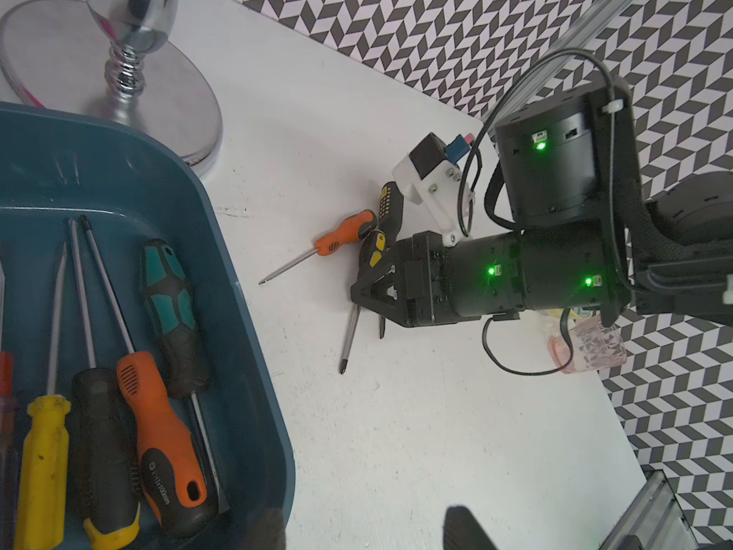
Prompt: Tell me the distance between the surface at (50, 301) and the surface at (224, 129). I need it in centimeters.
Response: roughly 22.4 cm

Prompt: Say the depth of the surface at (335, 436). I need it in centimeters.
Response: roughly 28.9 cm

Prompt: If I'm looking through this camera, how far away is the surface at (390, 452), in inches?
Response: roughly 12.4 in

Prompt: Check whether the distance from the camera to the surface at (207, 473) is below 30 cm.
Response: yep

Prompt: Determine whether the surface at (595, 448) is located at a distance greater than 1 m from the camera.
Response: nope

